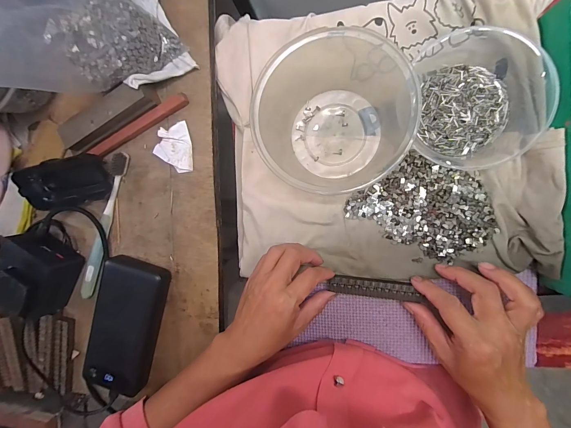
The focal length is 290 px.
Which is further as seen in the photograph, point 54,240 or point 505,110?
point 54,240

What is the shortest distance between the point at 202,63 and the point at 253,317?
0.274 meters

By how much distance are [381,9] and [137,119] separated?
0.955 feet

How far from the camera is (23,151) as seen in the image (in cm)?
36.3

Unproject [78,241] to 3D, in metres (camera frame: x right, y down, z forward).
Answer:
(-0.255, 0.035, 0.355)

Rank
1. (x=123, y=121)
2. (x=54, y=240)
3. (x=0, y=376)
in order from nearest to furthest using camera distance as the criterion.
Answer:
(x=123, y=121) < (x=54, y=240) < (x=0, y=376)

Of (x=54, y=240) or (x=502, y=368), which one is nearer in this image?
(x=502, y=368)

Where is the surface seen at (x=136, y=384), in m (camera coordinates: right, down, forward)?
(-0.175, 0.199, 0.337)

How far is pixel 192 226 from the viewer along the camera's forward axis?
328 millimetres

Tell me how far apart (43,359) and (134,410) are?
15.6 centimetres

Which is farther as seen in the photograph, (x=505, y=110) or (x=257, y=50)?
(x=257, y=50)

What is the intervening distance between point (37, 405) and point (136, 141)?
461mm

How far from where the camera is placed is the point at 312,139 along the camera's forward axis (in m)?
0.331

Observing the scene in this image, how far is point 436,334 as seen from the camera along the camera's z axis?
0.947ft

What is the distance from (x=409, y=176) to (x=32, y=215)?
0.451m

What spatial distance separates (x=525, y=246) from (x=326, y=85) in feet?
0.848

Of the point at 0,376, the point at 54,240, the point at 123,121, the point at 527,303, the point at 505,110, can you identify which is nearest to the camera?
the point at 527,303

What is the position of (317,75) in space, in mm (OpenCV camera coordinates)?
(36, -154, 321)

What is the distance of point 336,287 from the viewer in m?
0.322

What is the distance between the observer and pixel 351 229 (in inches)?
12.61

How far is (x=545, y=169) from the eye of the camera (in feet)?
0.844

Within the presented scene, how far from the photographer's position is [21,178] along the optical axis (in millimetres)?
327

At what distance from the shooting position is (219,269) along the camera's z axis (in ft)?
1.088
